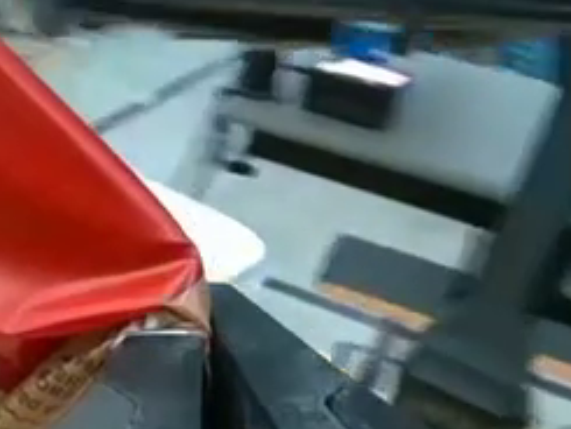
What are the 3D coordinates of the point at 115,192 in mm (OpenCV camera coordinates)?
(-23, -3, 99)

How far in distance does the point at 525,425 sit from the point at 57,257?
48.8 cm

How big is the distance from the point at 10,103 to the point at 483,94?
1167 millimetres

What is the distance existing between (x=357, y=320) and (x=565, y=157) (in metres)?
0.34

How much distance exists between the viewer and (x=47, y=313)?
97 mm

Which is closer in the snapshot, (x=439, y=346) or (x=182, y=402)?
(x=182, y=402)

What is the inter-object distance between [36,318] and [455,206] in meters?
0.81

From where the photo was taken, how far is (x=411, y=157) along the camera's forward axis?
0.89 metres

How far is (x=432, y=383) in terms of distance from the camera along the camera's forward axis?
536 millimetres

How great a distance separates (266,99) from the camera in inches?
37.73

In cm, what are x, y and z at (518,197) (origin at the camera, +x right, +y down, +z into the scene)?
(14.4, -1.2, 51.9)

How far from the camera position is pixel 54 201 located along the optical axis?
0.320 ft

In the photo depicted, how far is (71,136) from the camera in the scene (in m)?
0.10

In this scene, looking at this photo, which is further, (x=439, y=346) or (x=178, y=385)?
(x=439, y=346)

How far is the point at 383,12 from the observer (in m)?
0.10

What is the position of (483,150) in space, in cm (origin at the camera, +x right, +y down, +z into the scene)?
(22.8, -7.7, 95.8)

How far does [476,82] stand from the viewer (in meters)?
1.25

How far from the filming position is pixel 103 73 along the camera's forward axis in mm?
4051

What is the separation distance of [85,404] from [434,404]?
0.50 metres

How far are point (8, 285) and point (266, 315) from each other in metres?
0.04
